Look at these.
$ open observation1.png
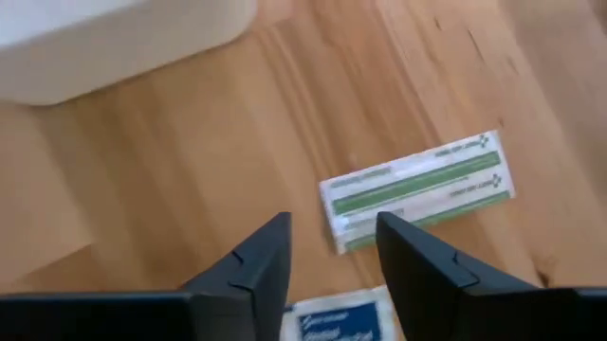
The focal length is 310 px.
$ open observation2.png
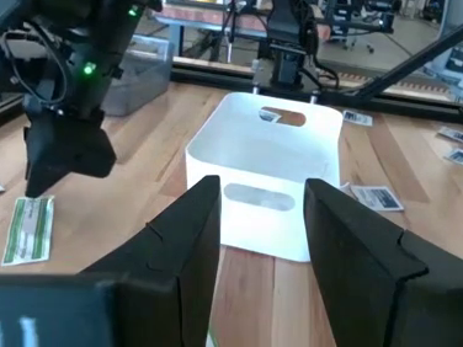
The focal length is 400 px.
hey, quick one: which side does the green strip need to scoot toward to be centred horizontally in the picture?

right

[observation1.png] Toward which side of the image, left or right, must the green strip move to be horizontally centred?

left

